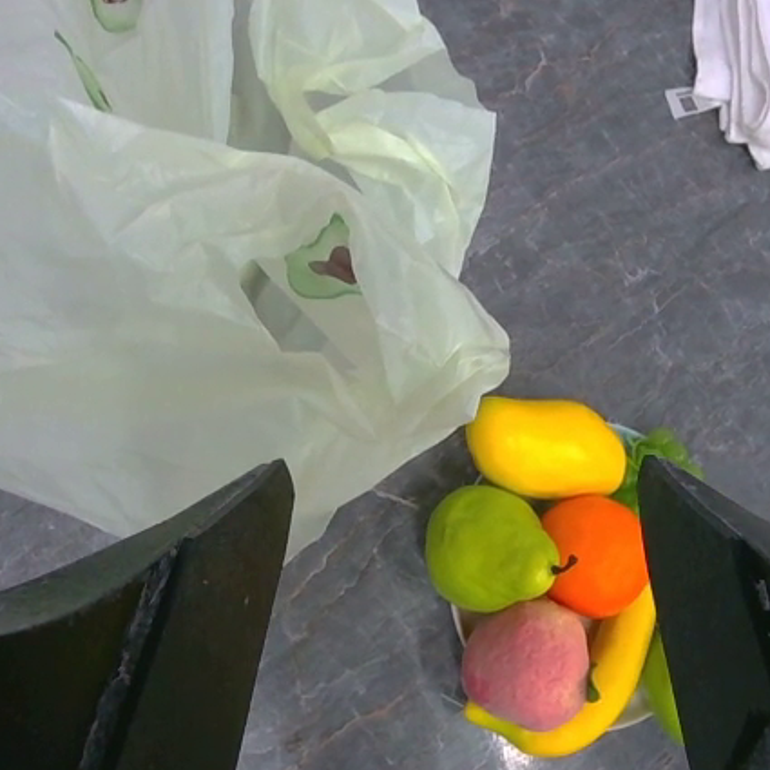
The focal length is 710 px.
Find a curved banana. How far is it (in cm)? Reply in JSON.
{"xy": [606, 683], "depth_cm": 43.6}
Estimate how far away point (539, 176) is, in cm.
55.3
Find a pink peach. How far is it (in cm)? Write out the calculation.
Pixel: (528, 662)
Endpoints: (462, 664), (589, 664)
Apparent size = 589 - 462 = 127 px
Actual size: about 7.4 cm
Distance = focal length * actual size / apparent size = 710 * 7.4 / 127 = 41.4 cm
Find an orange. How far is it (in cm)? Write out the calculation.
Pixel: (600, 553)
Endpoints: (591, 495), (600, 617)
Apparent size = sqrt((600 - 591)^2 + (617 - 495)^2) = 122 px
Actual size: about 7.4 cm
Distance = focal length * actual size / apparent size = 710 * 7.4 / 122 = 43.1 cm
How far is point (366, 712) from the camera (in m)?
0.43
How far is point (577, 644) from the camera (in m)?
0.41
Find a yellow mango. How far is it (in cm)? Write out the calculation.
Pixel: (546, 446)
Endpoints: (543, 499), (548, 399)
Apparent size = sqrt((548 - 543)^2 + (499 - 399)^2) = 100 px
Actual size: about 6.2 cm
Distance = focal length * actual size / apparent size = 710 * 6.2 / 100 = 44.0 cm
